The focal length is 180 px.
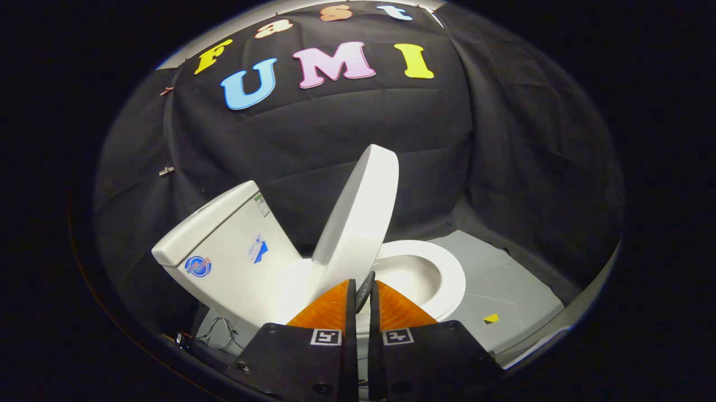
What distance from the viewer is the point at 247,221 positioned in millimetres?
372

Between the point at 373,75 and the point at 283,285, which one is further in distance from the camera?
the point at 373,75

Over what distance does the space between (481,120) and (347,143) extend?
724 millimetres

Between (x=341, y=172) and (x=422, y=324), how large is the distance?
80.6cm

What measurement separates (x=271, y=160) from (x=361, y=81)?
23.14 inches

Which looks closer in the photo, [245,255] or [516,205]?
[245,255]

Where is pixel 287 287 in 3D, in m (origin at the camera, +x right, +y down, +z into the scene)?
(-0.212, 0.253, 0.438)

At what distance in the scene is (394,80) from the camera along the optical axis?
639mm

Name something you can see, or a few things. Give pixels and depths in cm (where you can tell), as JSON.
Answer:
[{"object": "small yellow marker", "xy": [491, 317], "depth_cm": 41.1}, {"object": "grey floor mat", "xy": [503, 290], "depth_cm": 50.0}, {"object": "white lid", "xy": [361, 212]}]

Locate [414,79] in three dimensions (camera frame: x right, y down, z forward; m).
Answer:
(0.247, -0.710, 0.636)

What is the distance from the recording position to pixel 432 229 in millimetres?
1032

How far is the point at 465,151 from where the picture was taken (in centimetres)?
84.4

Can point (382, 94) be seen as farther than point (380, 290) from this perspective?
Yes

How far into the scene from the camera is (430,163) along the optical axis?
0.857 meters

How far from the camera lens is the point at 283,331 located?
0.061 m

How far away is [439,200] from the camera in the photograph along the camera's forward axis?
976 mm

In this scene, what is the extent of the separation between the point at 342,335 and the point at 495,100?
42.92 inches

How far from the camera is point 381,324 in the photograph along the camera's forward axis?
3.06 inches
